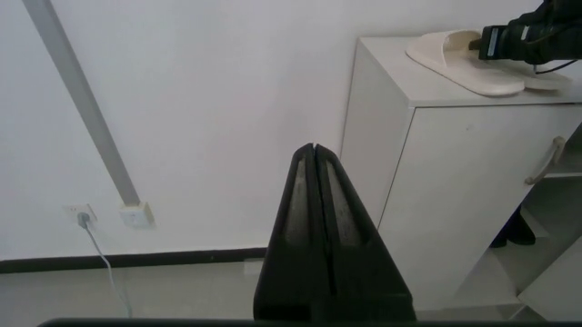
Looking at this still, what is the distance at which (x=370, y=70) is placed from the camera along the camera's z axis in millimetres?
509

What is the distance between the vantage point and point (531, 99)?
0.37m

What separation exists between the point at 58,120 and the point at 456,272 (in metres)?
0.95

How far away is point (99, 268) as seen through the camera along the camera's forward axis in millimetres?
1010

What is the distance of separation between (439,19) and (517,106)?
298 mm

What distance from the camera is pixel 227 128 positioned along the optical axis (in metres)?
0.69

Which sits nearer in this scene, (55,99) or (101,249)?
(55,99)

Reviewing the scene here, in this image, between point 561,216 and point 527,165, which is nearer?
point 527,165

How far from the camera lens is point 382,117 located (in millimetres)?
463

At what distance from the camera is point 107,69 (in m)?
0.59

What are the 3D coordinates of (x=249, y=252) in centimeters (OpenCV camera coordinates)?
(-13.5, 29.3, 101.3)

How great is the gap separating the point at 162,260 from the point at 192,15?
0.79 metres

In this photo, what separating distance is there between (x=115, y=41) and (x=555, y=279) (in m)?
1.13

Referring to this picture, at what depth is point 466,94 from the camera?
1.219 feet

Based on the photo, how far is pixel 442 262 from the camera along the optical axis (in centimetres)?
62.3

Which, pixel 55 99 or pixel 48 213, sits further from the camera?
pixel 48 213

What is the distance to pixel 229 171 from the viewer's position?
779 mm

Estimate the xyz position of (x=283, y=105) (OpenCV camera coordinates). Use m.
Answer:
(-0.013, -0.139, 0.666)

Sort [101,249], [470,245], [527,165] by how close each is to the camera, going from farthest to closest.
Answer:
[101,249], [470,245], [527,165]

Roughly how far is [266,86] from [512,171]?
0.47 metres

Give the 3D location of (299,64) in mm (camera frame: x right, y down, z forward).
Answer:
(22, -213, 611)

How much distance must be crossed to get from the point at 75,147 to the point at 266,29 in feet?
1.74

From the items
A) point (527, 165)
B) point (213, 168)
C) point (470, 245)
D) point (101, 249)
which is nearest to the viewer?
point (527, 165)
